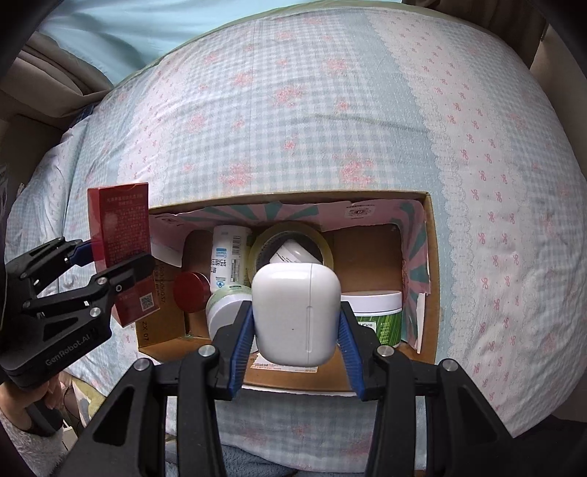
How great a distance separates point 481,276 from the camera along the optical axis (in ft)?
0.728

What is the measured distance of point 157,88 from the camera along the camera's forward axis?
0.382 meters

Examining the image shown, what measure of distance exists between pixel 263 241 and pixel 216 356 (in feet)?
0.606

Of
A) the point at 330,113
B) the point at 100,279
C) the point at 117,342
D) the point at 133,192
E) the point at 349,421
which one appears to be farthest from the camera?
the point at 117,342

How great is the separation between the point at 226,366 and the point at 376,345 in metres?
0.057

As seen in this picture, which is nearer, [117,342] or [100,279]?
[100,279]

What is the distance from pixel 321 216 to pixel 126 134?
1.800 ft

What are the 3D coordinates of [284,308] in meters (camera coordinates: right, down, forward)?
(-0.004, 0.026, 0.101)

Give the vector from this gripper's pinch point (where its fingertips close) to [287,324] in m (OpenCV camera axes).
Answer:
(-0.004, -0.002, -0.027)

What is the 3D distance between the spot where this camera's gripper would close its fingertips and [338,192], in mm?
104

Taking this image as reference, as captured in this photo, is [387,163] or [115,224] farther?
[387,163]

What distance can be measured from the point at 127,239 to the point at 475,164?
412 mm

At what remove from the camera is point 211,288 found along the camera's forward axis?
0.835ft

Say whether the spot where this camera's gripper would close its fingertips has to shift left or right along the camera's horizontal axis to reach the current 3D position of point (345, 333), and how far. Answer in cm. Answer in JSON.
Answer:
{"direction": "right", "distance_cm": 2.2}

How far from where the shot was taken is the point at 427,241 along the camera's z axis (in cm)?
16.2

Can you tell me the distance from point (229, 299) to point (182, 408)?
170mm

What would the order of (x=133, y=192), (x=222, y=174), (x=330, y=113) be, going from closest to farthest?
(x=133, y=192) → (x=330, y=113) → (x=222, y=174)

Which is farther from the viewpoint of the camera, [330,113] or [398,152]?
[330,113]

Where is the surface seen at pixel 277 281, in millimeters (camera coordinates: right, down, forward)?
(-7, 14, 101)

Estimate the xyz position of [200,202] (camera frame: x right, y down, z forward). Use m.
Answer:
(-0.093, -0.048, 0.207)

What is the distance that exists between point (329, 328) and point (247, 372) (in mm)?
134

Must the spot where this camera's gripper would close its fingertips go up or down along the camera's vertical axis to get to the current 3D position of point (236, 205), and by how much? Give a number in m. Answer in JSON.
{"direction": "up", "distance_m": 0.080}

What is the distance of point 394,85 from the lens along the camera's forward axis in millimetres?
258

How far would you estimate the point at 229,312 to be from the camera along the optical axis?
207 millimetres

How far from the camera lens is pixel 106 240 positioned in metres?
0.113

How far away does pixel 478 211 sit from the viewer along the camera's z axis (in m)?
0.228

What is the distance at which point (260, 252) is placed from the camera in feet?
0.822
